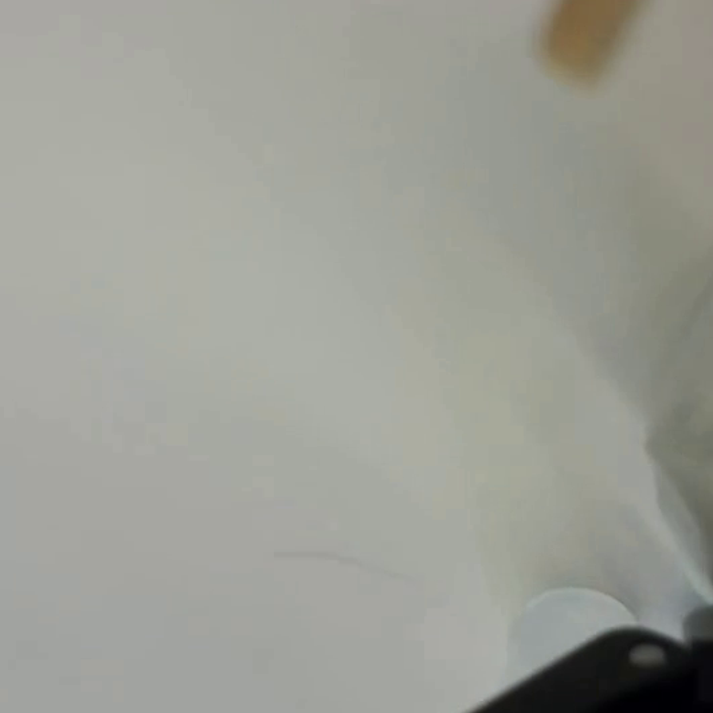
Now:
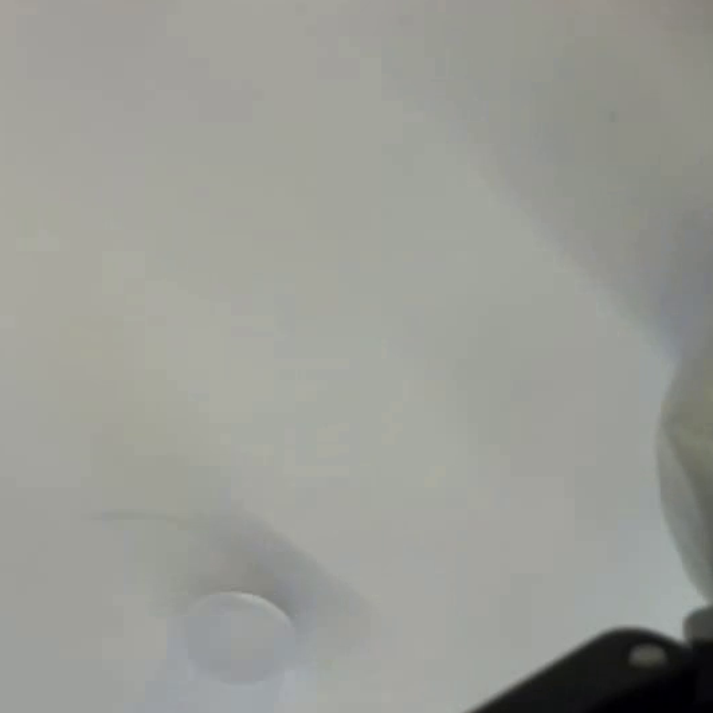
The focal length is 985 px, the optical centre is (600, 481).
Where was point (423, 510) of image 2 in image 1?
[605, 568]
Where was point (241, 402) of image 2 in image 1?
[428, 441]
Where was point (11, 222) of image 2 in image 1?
[222, 246]
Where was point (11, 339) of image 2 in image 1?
[209, 365]
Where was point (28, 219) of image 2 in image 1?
[239, 244]
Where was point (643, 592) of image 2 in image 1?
out of view
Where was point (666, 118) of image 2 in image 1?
out of view
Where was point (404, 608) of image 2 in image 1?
hidden
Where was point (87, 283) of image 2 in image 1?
[289, 311]
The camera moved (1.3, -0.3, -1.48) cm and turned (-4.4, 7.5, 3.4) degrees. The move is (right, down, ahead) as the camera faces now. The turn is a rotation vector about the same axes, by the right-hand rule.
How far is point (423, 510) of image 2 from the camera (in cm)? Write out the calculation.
In image 1: (605, 568)
Lens distortion: small
Without the rotation = (605, 568) rotated by (4.4, -7.5, -3.4) degrees = (479, 496)
Shift in x = 479 − 423 = 56 px
Pixels from centre = 479 − 600 = -121 px
Depth = (focal length × move right − pixels from centre × move ahead) ÷ shift = (985 × 1.3 − (-121) × (-1.48)) ÷ 56 = (1280.5 − 179.08) ÷ 56 = 1101.42 ÷ 56 = 19.7 cm
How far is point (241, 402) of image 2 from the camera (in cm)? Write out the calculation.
In image 1: (428, 441)
Lens distortion: small
Without the rotation = (428, 441) rotated by (4.4, -7.5, -3.4) degrees = (285, 377)
Shift in x = 285 − 241 = 44 px
Pixels from centre = 285 − 600 = -315 px
Depth = (focal length × move right − pixels from centre × move ahead) ÷ shift = (985 × 1.3 − (-315) × (-1.48)) ÷ 44 = (1280.5 − 466.2) ÷ 44 = 814.3 ÷ 44 = 18.5 cm
